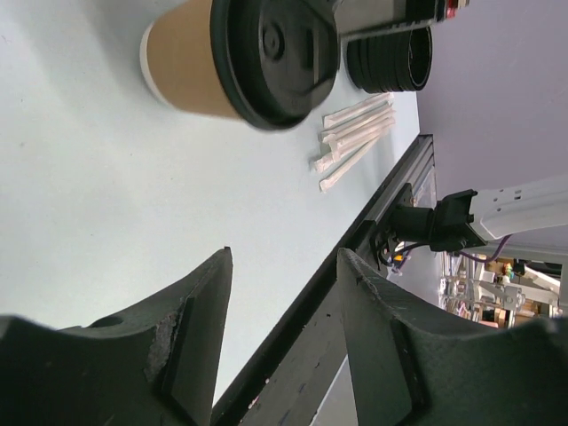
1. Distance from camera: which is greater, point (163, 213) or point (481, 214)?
point (481, 214)
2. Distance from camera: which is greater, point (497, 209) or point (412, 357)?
point (497, 209)
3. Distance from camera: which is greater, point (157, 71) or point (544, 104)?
point (544, 104)
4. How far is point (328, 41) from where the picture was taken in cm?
19.9
